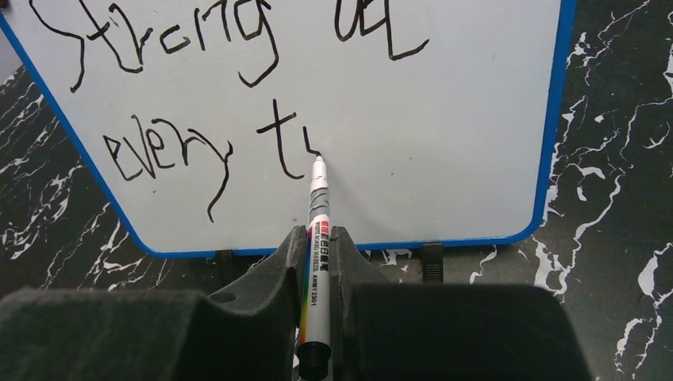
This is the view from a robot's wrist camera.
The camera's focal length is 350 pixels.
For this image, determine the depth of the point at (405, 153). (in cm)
approx. 19.7 centimetres
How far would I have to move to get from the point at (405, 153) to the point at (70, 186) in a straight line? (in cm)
approx. 37.6 centimetres
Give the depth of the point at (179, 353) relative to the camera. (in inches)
approx. 1.2 inches
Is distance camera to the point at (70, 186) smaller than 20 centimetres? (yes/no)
no
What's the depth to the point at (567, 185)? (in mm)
approx. 250 millimetres
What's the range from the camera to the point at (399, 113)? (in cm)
approx. 18.5 centimetres
